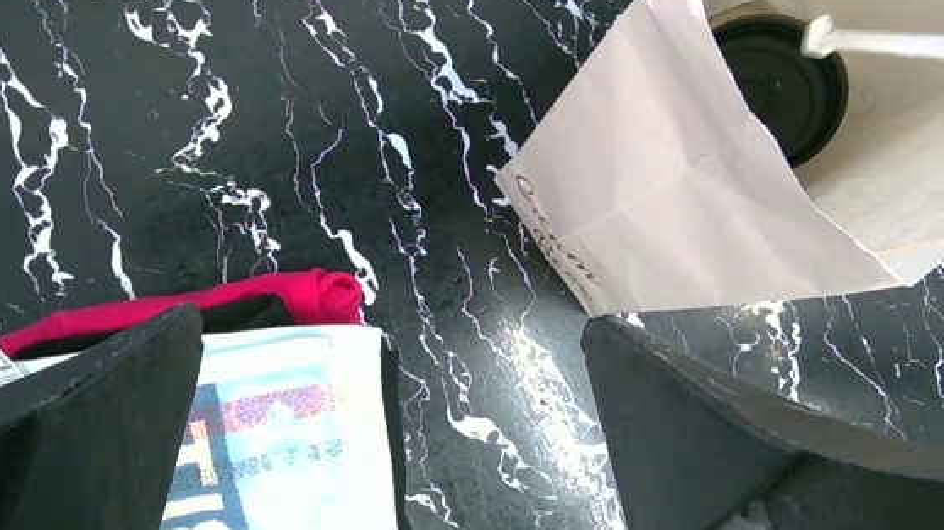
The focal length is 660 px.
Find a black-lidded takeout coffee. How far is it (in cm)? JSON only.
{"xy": [779, 83], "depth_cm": 34.3}
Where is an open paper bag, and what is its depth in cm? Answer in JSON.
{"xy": [657, 202], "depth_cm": 26.2}
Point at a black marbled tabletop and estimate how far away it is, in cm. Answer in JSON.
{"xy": [200, 33], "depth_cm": 44.6}
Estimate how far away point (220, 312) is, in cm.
38.2
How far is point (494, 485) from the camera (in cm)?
42.3
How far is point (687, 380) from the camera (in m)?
0.10
